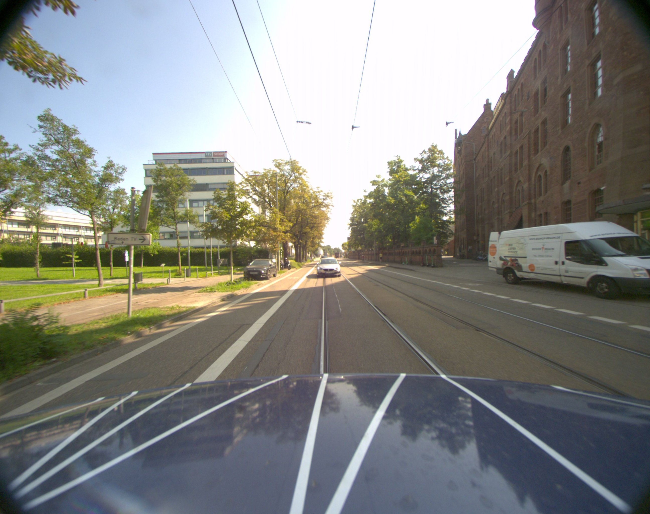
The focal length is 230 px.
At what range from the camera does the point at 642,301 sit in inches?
277

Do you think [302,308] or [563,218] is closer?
[302,308]

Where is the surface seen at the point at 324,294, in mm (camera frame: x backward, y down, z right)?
(-10171, 1548, -70)

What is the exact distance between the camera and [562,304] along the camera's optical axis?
7.10m

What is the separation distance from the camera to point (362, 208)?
76.0 m

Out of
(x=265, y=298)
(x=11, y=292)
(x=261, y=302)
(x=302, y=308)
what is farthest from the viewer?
(x=11, y=292)

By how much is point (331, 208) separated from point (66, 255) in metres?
45.1

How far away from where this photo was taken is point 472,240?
149 ft

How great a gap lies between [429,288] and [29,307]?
15372 mm

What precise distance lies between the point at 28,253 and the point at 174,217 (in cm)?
4165

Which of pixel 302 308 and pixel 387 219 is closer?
pixel 302 308

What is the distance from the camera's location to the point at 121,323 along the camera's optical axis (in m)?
5.88

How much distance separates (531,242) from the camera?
9.59m

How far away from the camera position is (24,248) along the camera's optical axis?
127 ft

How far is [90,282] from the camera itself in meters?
16.6

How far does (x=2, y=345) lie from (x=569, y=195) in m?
25.1

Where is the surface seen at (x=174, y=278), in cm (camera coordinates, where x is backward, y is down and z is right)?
(-1809, 147, -1205)

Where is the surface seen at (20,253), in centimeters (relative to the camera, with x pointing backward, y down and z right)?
(-3811, -107, -5098)

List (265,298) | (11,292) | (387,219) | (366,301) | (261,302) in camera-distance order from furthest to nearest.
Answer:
(387,219)
(11,292)
(265,298)
(261,302)
(366,301)

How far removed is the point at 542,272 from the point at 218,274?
2184 centimetres

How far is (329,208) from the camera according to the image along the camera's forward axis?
34.1 m

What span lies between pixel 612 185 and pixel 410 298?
1296cm
